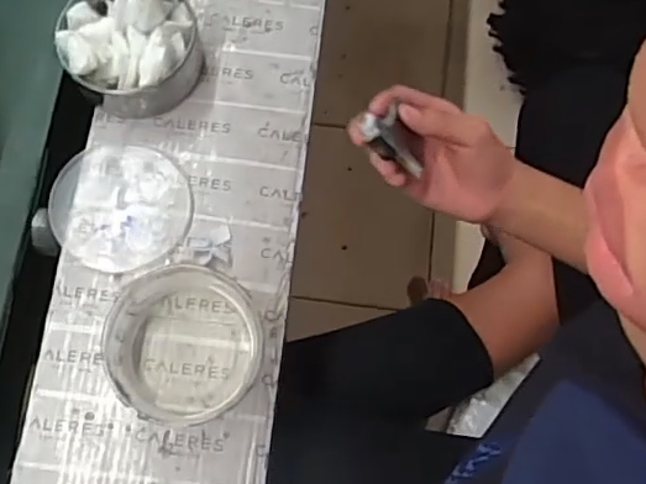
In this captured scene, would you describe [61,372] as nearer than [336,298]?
Yes

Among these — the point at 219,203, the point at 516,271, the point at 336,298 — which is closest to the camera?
the point at 219,203

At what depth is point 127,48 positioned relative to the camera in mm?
575

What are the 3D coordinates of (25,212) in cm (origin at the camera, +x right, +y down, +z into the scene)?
(-26.7, -2.6, 60.5)

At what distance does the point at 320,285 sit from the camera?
147.4cm

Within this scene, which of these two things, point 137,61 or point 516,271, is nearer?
point 137,61

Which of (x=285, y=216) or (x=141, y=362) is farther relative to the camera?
(x=285, y=216)

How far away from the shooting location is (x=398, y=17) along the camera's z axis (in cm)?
172.7

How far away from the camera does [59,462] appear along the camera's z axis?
1.740ft

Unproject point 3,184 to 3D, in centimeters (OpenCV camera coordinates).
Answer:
(-29.1, -5.2, 61.3)

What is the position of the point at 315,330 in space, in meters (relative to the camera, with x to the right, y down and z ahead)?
(-0.016, 0.184, 1.438)

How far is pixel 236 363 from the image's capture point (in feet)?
1.83

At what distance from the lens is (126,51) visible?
1.887 feet

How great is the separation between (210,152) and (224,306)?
0.14m

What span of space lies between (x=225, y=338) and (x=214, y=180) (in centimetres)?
14.3

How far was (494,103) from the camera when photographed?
1599mm

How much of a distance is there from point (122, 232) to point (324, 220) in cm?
94.0

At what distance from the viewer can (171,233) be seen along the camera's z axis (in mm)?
589

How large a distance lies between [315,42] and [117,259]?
0.28 meters

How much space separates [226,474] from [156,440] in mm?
62

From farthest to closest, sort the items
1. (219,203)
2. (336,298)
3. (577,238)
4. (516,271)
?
(336,298)
(516,271)
(219,203)
(577,238)

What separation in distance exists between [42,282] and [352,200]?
2.948ft

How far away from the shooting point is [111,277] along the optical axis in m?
0.57
